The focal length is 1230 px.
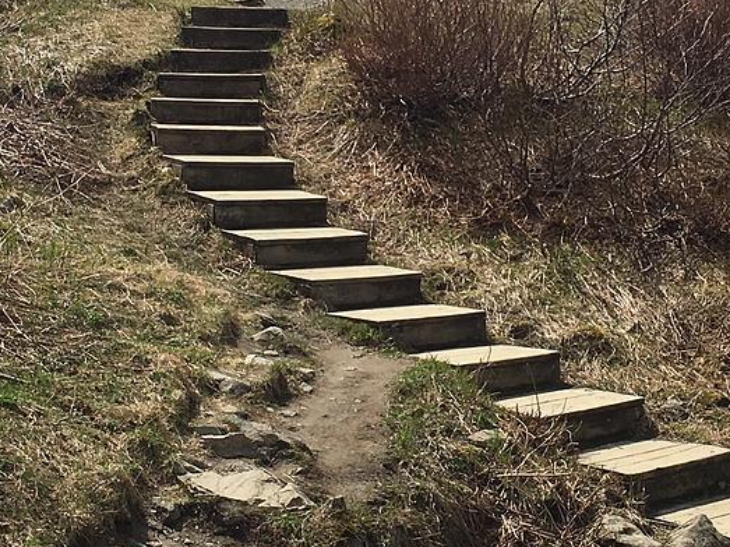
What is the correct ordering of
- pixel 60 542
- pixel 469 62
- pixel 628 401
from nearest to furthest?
pixel 60 542
pixel 628 401
pixel 469 62

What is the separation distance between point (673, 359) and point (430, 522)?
9.62ft

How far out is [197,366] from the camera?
6592 millimetres

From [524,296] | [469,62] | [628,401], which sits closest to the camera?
[628,401]

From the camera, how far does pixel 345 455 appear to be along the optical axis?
19.9 ft

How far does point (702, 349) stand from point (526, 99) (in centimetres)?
322

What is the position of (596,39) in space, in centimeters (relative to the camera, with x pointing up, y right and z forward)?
(210, 208, 1089)

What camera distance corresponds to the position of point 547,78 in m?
10.5

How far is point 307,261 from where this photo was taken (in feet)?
28.4

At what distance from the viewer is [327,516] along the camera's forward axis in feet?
17.9

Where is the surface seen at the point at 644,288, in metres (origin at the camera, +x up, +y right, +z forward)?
(-0.11, 2.01, 8.77)

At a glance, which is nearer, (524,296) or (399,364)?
(399,364)

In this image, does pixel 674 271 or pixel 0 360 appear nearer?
pixel 0 360

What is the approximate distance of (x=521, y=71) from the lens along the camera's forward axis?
10503mm

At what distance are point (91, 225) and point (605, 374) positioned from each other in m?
3.55

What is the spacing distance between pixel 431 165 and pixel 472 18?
4.49 ft

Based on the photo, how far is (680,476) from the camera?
6.66 metres

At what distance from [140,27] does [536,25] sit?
362 centimetres

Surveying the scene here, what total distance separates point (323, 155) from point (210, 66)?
1.63 m

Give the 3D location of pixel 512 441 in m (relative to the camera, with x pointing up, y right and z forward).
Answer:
(-0.88, 0.77, 6.39)

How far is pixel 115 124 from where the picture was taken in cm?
987

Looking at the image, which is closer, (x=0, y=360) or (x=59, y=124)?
(x=0, y=360)

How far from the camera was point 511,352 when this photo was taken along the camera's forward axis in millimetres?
7584
